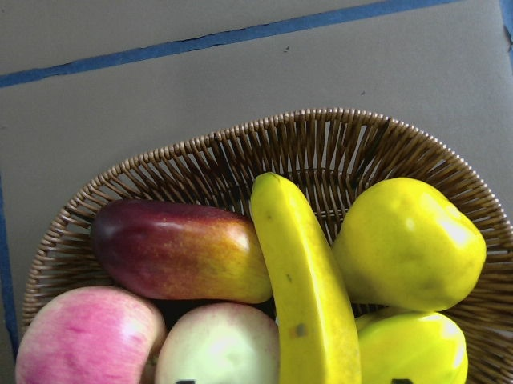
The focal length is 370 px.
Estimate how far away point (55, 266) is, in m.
0.246
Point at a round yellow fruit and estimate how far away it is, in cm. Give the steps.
Location: (409, 251)
Opposite edges: (402, 307), (418, 180)
Size in the image = sqrt((418 - 402)^2 + (307 - 180)^2) = 128 px
Physical size ≈ 7.0 cm
Distance = focal length * physical size / size in the image = 370 * 7.0 / 128 = 20.2 cm
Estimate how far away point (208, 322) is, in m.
0.204
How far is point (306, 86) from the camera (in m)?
0.271
